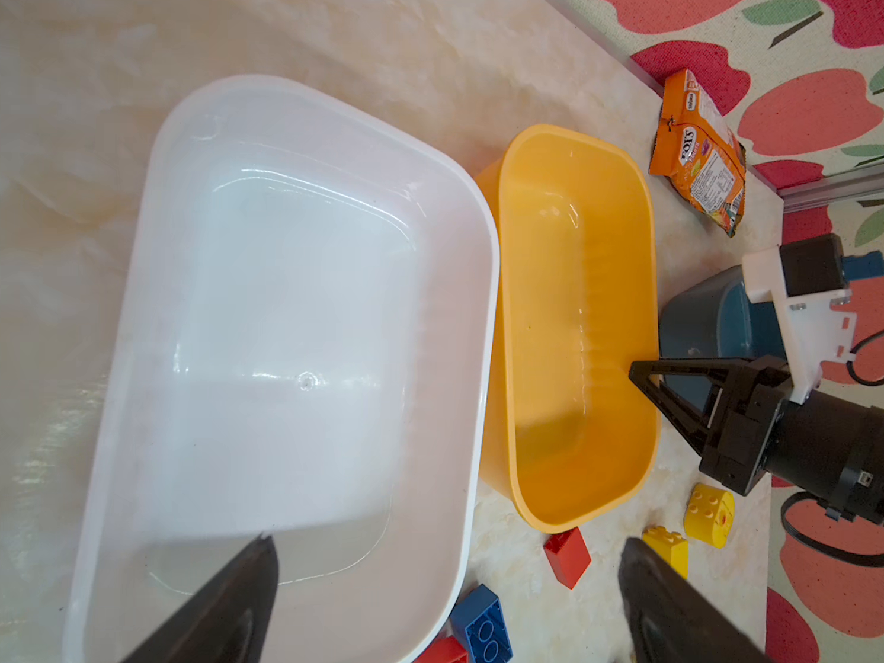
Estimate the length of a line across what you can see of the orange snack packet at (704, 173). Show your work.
Actual size ≈ 17.0 cm
Edge pixels: (661, 107), (738, 224)
Size in the image = √((738 − 661)² + (224 − 107)²) = 140 px
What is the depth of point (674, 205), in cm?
46.1
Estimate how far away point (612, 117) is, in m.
0.398
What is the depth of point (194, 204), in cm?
20.0
